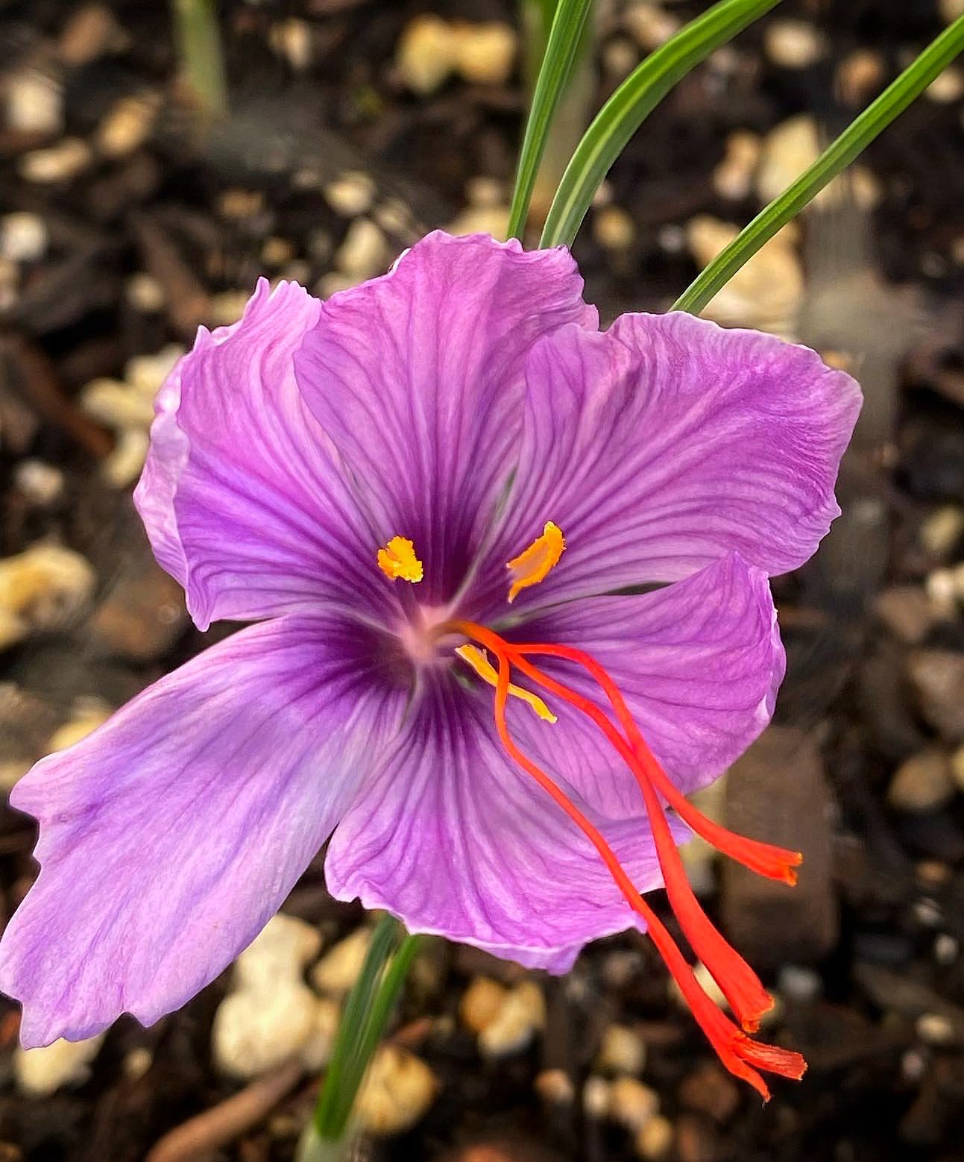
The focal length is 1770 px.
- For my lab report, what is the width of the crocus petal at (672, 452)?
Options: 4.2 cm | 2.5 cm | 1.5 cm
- 2.5 cm
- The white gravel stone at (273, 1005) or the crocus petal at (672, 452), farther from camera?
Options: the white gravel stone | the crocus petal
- the white gravel stone
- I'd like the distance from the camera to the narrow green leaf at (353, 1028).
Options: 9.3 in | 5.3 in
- 5.3 in
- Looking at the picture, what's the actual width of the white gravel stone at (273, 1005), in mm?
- 11 mm
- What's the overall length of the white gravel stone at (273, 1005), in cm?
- 1.6 cm
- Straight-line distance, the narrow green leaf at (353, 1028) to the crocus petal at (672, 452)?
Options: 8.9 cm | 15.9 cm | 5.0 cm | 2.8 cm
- 5.0 cm
